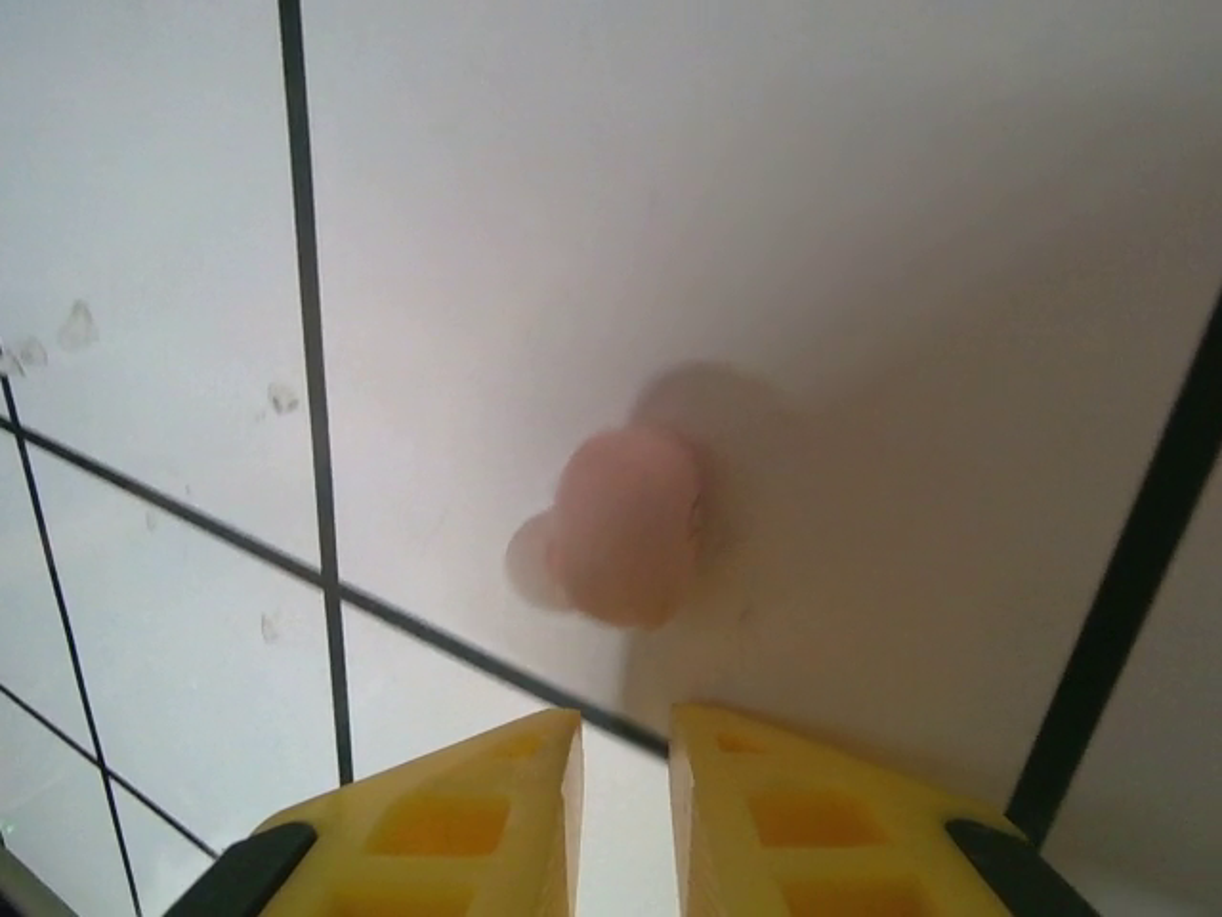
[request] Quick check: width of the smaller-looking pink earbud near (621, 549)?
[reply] 17 millimeters
